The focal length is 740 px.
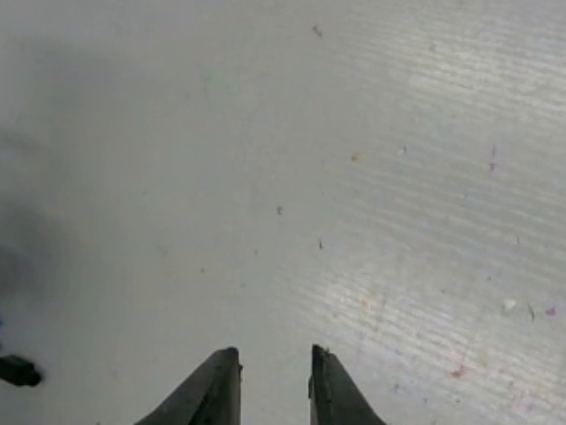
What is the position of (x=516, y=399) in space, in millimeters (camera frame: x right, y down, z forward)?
(83, 66, 255)

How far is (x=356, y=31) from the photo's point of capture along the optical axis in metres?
0.300

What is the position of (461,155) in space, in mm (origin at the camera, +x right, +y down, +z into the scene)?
(65, -21, 270)

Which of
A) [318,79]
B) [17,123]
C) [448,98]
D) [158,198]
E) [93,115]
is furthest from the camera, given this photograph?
[17,123]

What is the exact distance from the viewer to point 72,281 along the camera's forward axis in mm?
415

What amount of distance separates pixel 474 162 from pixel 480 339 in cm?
6.4

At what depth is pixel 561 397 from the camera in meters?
0.245

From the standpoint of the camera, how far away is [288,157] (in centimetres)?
32.0

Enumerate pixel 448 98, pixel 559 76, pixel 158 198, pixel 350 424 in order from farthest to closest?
pixel 158 198
pixel 448 98
pixel 559 76
pixel 350 424

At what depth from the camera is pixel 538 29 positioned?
253 mm

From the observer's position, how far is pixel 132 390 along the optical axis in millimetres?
383

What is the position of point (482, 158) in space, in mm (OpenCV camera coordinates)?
(71, -19, 265)

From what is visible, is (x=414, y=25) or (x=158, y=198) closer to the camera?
(x=414, y=25)

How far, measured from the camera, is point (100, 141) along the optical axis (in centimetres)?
40.0

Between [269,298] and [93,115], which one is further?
[93,115]

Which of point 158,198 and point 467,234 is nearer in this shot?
point 467,234

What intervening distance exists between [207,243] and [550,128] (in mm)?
166

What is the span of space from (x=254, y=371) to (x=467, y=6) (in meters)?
0.176

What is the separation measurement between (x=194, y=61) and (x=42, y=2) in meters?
0.131

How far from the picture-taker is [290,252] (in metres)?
0.318

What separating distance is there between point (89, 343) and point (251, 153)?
15.4cm

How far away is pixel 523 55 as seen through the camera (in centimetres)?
25.7

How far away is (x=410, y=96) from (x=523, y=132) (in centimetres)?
4.7
